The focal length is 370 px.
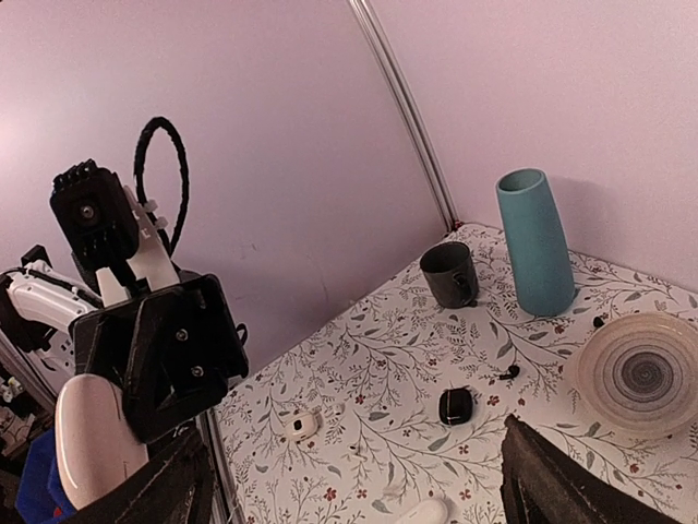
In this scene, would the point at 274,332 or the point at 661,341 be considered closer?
the point at 661,341

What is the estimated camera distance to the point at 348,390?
58.2 centimetres

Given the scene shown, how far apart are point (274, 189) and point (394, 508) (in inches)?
23.18

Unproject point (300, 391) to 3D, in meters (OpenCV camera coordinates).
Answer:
(-0.089, 0.233, 0.628)

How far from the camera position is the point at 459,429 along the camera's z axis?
434mm

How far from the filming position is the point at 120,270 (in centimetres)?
17.7

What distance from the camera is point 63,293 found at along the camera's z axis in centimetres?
31.8

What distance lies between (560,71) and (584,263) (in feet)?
1.07

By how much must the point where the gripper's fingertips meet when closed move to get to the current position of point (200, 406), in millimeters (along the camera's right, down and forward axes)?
(-79, 23, 78)

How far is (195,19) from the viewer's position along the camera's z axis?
21.91 inches

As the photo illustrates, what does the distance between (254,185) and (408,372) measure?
0.45 metres

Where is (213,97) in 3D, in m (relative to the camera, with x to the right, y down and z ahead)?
(-0.256, -0.301, 0.617)

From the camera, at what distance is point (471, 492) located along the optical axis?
352mm

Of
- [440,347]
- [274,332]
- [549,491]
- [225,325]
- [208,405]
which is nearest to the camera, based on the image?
[549,491]

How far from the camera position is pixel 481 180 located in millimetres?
737

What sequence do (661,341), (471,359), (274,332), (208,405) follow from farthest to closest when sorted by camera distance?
1. (274,332)
2. (471,359)
3. (661,341)
4. (208,405)

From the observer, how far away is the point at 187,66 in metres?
0.58

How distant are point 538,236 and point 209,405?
0.43 meters

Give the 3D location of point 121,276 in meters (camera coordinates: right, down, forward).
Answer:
(-0.127, 0.009, 0.180)

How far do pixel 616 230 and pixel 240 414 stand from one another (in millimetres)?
729

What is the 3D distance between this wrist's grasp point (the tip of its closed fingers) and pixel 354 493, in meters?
0.41

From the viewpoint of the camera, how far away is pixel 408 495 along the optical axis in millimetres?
384

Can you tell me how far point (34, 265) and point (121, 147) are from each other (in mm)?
312

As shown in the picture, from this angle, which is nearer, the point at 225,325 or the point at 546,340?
the point at 225,325

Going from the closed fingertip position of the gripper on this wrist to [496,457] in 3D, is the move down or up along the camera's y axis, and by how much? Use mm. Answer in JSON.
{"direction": "down", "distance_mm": 182}

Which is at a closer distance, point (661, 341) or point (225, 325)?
point (225, 325)

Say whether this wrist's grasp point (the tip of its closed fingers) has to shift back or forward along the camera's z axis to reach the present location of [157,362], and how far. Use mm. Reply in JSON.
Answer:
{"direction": "forward", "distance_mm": 54}
